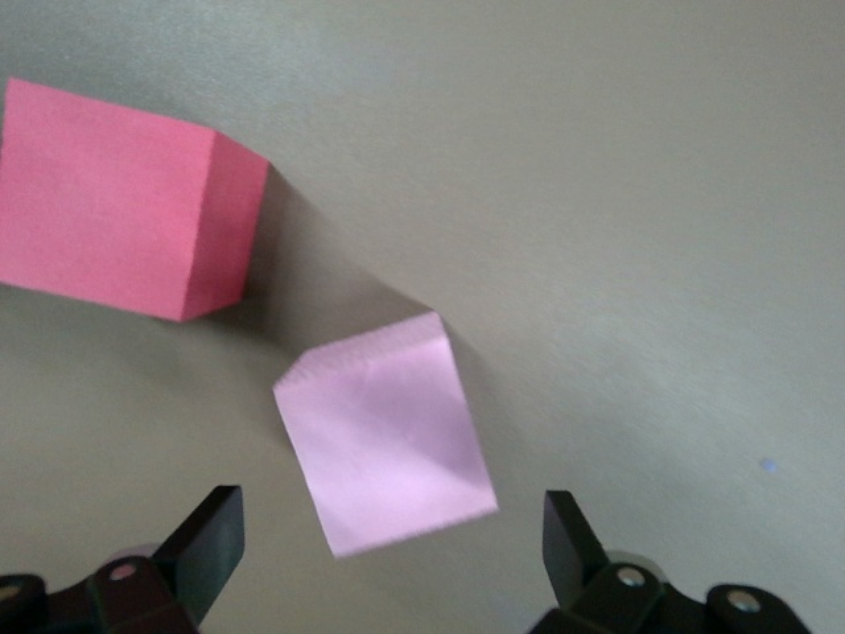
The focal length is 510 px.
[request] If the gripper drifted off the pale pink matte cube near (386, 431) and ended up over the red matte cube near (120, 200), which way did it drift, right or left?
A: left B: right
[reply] A: left
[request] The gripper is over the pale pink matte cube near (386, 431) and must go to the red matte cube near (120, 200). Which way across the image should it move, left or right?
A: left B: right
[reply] A: left
